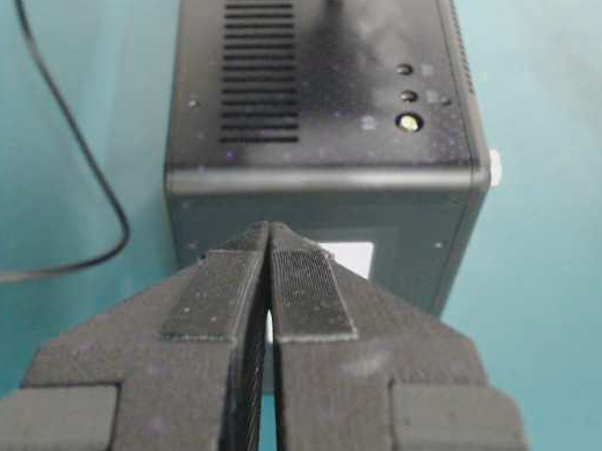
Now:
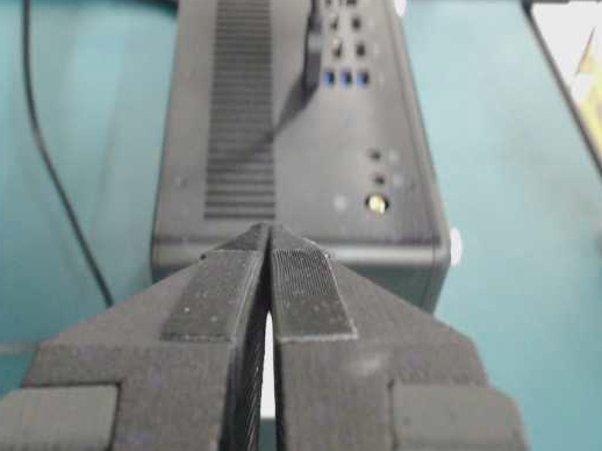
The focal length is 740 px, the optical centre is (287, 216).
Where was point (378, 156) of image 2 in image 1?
[410, 70]
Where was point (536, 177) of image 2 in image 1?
[575, 85]
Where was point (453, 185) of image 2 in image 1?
[487, 96]
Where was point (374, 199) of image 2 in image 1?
[406, 118]
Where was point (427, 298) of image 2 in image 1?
[463, 224]
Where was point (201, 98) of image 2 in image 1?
[215, 9]
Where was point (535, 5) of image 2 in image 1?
out of view
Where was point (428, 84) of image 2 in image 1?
out of view
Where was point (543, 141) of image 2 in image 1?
[583, 45]
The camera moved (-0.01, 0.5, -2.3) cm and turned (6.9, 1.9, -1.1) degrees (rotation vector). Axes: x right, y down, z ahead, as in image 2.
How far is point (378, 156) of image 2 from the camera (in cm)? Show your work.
Same point in image 1: (410, 70)
Lens distortion: small
Corrected for the turn = (410, 70) rotated by (-6.9, -1.9, 1.1) degrees = (385, 163)
Parallax in x = 385 - 378 = 7 px, too small to triangulate
Depth ≈ 33.2 cm
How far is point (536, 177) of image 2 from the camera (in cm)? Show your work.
Same point in image 1: (575, 85)
Lens distortion: small
Corrected for the turn = (575, 85) rotated by (-6.9, -1.9, 1.1) degrees = (545, 182)
Parallax in x = 545 - 536 = 9 px, too small to triangulate
Depth ≈ 62.0 cm
